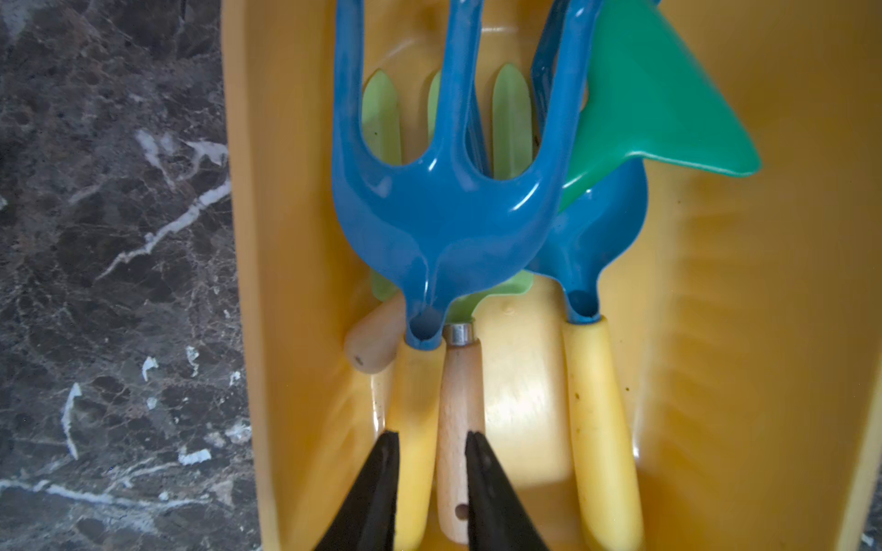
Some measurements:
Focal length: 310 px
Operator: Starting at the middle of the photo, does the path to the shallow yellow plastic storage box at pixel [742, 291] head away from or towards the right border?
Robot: towards
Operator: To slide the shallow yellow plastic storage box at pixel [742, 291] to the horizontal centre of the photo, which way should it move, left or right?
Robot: left
